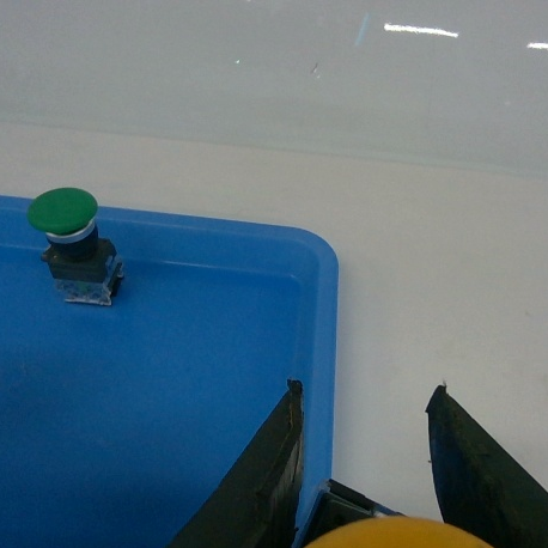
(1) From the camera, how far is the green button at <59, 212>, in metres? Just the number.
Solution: 0.271
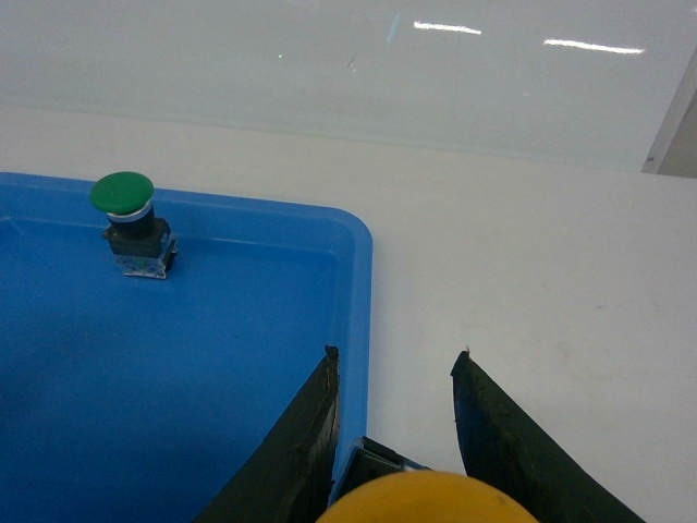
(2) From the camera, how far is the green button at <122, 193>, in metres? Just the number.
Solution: 0.272
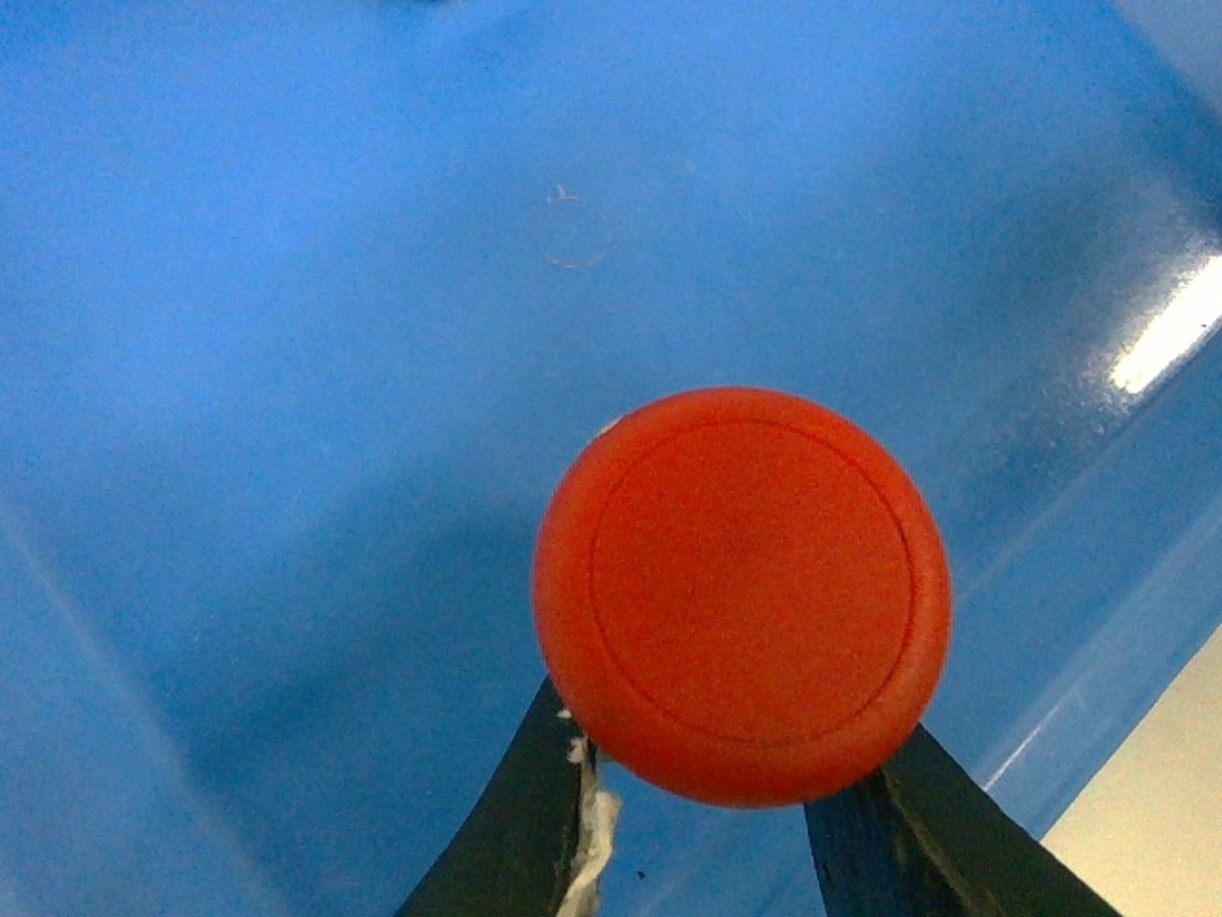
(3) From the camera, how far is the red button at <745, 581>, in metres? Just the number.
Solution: 0.070
